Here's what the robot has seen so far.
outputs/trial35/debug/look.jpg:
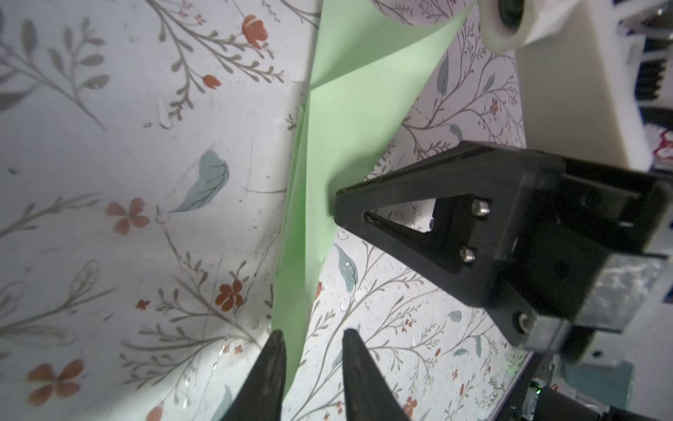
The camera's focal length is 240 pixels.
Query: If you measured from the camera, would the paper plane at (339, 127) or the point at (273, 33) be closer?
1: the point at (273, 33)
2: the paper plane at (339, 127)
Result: 1: the point at (273, 33)
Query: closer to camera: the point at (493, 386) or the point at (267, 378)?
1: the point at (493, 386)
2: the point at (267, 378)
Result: 2: the point at (267, 378)
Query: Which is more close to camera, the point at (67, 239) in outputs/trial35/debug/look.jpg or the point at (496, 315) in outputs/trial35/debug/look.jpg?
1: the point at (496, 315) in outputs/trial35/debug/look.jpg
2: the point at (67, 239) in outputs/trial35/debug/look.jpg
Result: 2: the point at (67, 239) in outputs/trial35/debug/look.jpg
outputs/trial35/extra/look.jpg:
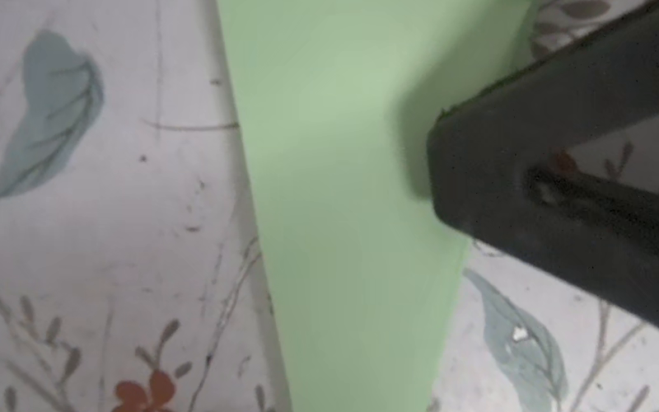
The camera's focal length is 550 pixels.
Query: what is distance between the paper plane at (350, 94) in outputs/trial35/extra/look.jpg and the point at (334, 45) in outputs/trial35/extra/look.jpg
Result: 0.3 inches
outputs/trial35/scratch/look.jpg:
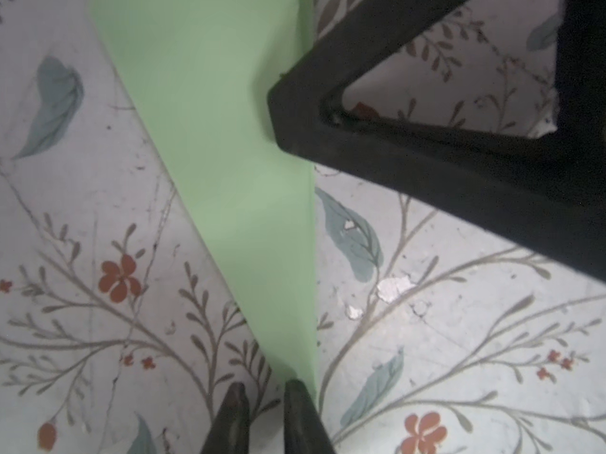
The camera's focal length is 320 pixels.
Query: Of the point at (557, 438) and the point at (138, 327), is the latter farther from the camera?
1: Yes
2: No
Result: 2: No
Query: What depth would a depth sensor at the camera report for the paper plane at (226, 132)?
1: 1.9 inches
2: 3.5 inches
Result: 2: 3.5 inches
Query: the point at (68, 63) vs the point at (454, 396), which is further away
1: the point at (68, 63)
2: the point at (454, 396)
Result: 2: the point at (454, 396)
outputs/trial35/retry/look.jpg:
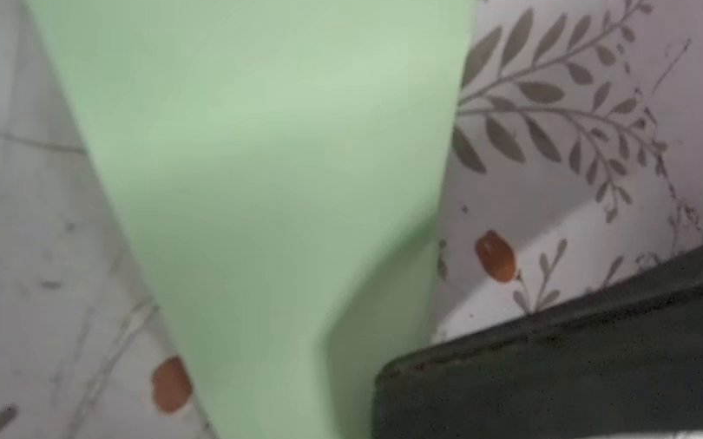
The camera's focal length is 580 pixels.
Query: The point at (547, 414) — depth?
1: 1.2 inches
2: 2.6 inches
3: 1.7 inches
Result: 2: 2.6 inches
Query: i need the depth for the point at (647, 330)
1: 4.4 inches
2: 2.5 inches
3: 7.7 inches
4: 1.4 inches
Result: 2: 2.5 inches
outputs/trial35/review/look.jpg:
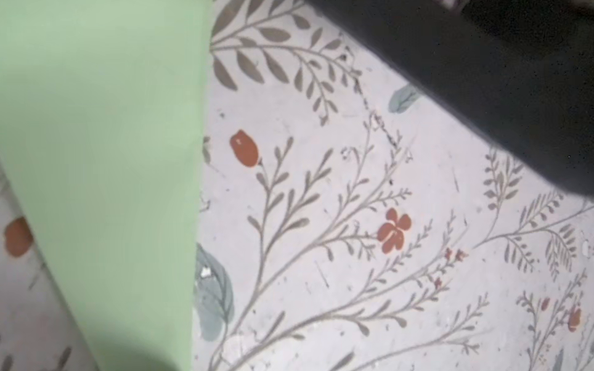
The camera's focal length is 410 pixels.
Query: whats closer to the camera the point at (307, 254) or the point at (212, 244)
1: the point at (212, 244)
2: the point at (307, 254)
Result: 1: the point at (212, 244)
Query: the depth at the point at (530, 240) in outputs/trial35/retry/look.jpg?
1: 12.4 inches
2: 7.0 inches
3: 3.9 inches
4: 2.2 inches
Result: 3: 3.9 inches
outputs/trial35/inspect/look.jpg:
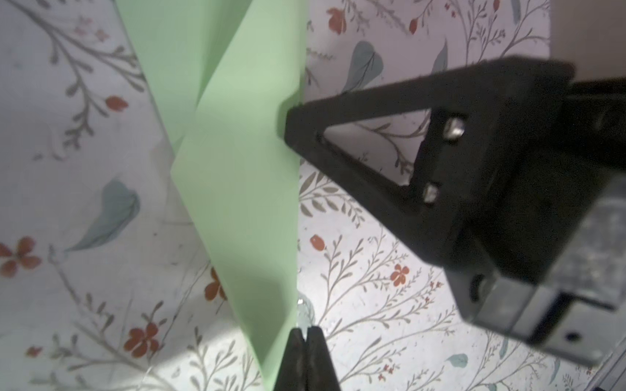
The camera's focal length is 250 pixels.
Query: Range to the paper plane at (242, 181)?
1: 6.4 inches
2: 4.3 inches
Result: 2: 4.3 inches
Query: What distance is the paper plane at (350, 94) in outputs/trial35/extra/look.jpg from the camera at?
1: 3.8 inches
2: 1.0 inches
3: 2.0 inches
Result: 1: 3.8 inches
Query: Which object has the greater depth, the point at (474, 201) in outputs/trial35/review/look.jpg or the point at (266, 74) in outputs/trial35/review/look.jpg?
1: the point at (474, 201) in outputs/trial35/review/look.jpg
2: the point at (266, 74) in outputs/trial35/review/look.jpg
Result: 1: the point at (474, 201) in outputs/trial35/review/look.jpg
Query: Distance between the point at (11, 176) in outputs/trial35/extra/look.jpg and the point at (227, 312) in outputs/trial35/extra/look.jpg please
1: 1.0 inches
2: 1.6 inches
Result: 2: 1.6 inches
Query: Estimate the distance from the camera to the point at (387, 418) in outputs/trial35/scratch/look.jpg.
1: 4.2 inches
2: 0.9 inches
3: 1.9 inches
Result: 1: 4.2 inches
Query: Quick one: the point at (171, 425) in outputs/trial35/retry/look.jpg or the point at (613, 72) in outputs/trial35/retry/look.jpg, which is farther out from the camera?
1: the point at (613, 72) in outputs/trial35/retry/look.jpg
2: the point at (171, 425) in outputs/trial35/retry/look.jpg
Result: 1: the point at (613, 72) in outputs/trial35/retry/look.jpg
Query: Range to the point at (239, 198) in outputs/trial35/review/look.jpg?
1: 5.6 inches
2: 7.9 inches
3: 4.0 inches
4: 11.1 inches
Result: 3: 4.0 inches
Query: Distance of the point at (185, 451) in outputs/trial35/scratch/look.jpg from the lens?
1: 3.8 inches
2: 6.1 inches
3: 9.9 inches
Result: 1: 3.8 inches
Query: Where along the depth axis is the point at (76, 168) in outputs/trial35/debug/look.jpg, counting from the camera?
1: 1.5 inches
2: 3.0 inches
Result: 2: 3.0 inches
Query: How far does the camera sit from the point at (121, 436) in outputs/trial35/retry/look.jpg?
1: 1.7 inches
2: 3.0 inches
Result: 2: 3.0 inches
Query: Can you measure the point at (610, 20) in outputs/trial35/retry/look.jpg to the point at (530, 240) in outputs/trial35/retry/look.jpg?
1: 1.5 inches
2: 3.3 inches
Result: 1: 1.5 inches
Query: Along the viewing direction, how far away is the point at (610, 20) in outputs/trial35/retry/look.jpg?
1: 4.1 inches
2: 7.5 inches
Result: 1: 4.1 inches
